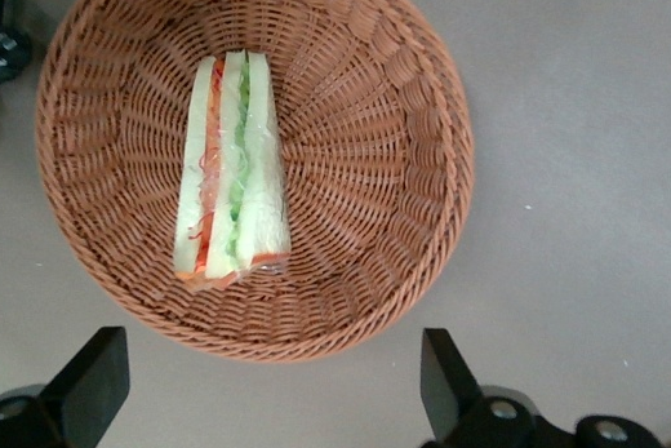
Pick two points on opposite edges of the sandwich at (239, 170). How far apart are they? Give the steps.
True span ≈ 6.3 cm
Opposite edges: (182, 170), (283, 170)
Apparent span = 283 − 182 = 101 px
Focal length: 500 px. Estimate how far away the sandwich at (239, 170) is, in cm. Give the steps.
Distance from the camera = focal length × true span / apparent span = 500 × 6.3 / 101 = 31.2 cm
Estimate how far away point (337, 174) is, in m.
0.356
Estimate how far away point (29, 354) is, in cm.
47.0
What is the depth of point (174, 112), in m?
0.365
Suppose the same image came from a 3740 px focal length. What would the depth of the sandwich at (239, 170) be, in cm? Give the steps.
Distance from the camera = focal length × true span / apparent span = 3740 × 6.3 / 101 = 233.3 cm
